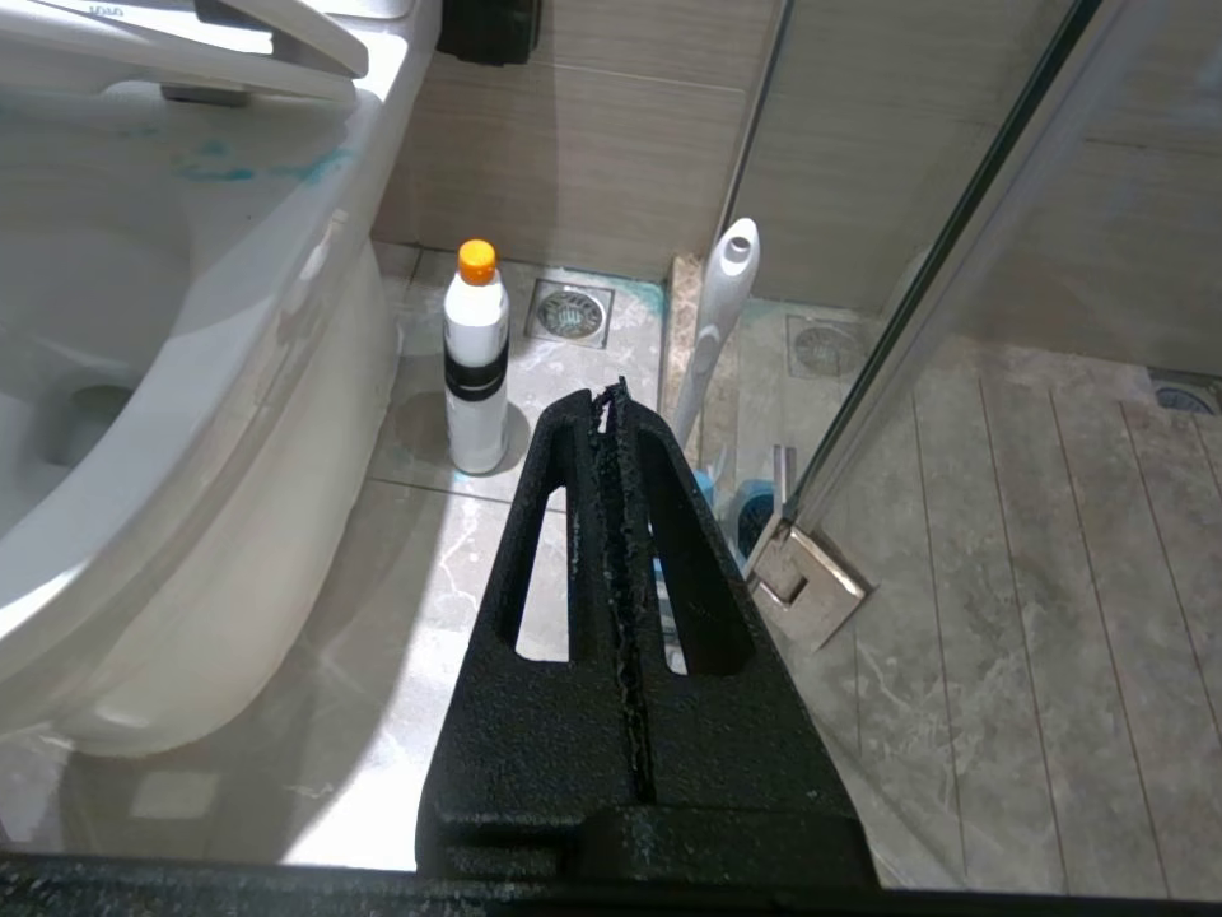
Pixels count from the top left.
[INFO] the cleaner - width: 0.060 m
